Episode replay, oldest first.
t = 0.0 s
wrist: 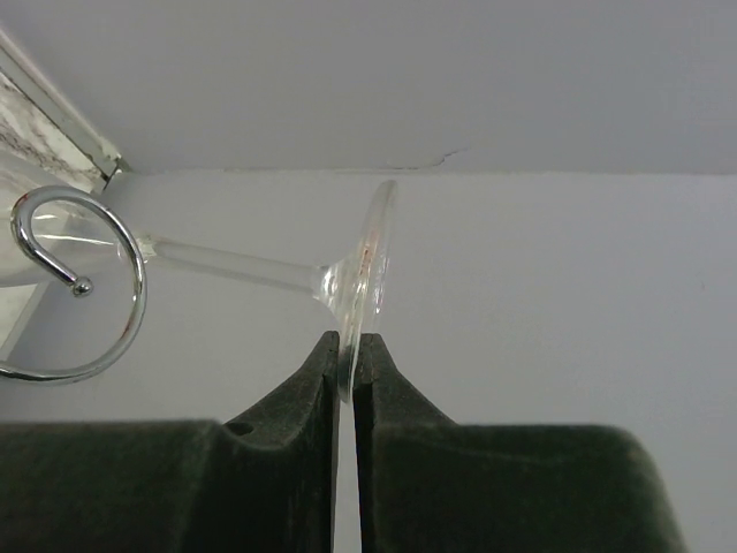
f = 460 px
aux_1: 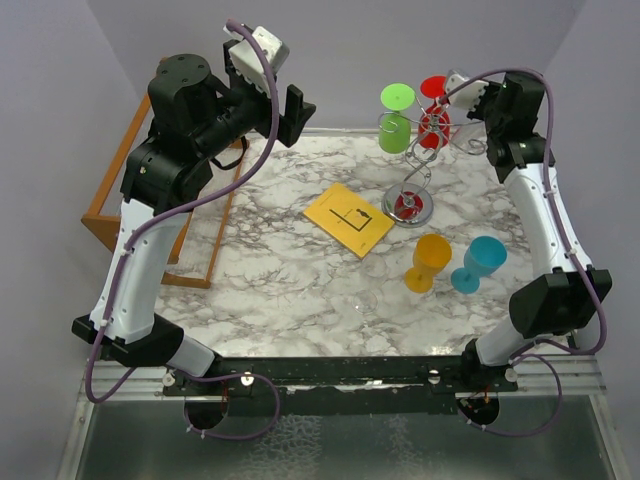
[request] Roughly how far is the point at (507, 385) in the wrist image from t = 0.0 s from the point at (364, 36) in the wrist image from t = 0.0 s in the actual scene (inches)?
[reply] Close to 12.3 in.
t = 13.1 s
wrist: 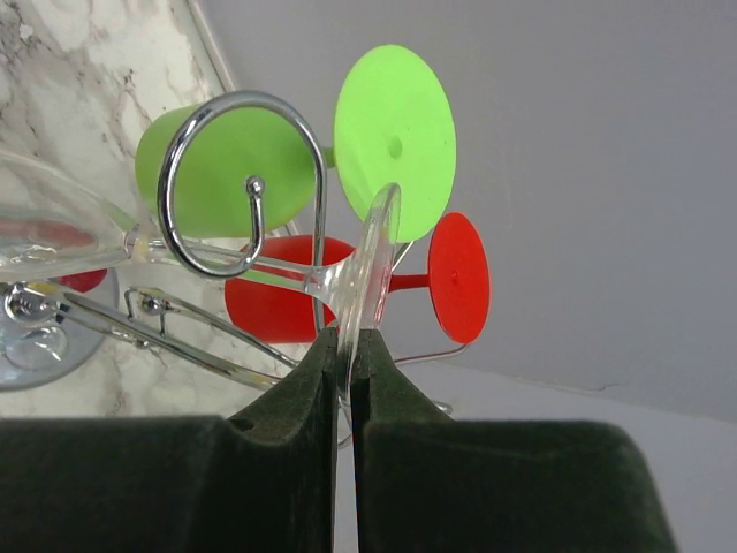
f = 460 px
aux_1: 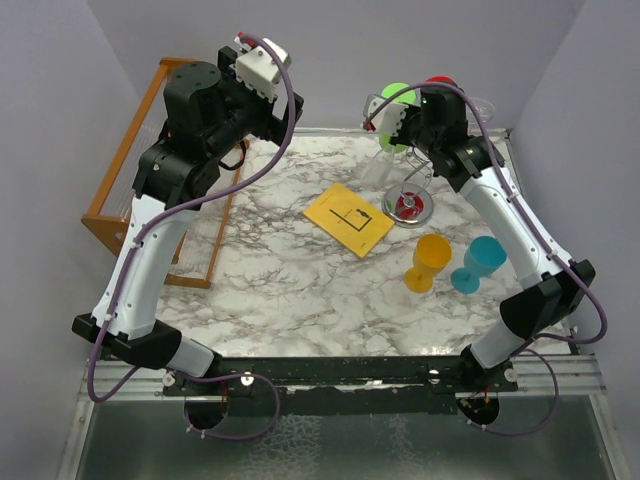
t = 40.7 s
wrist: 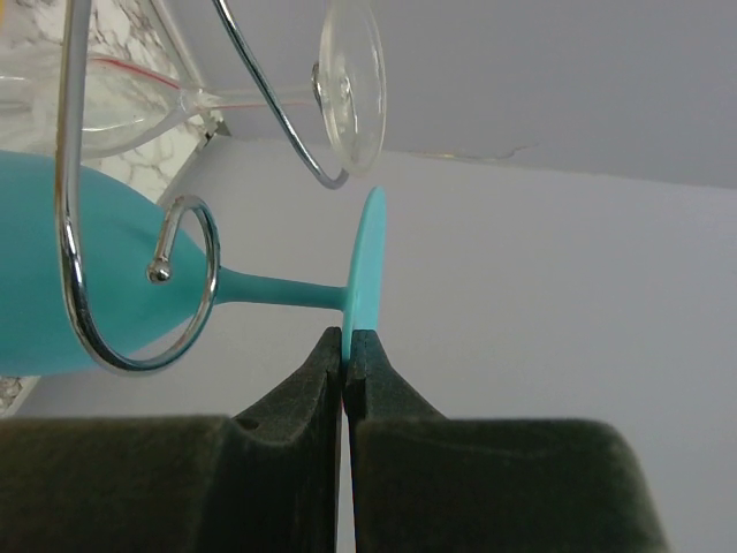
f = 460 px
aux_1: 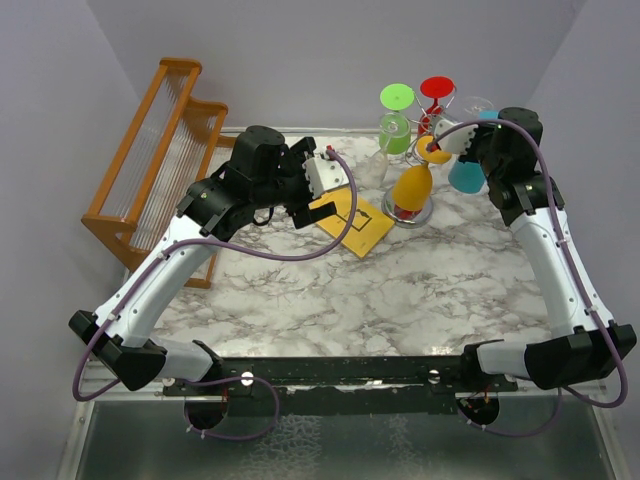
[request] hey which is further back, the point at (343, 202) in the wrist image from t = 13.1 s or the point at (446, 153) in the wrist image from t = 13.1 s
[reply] The point at (343, 202) in the wrist image from t = 13.1 s is further away.
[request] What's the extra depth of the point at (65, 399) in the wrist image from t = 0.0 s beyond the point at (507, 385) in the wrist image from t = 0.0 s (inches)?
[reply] 2.6 in more distance.
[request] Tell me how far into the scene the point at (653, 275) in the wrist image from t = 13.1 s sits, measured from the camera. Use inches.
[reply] The depth is 17.5 in.
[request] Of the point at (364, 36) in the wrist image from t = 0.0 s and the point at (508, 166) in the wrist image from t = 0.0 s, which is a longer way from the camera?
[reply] That would be the point at (508, 166) in the wrist image from t = 0.0 s.
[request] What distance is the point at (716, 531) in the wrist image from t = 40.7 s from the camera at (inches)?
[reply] 13.0 in, roughly.
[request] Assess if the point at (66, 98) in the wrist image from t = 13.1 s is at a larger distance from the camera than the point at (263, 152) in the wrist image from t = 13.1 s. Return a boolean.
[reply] True
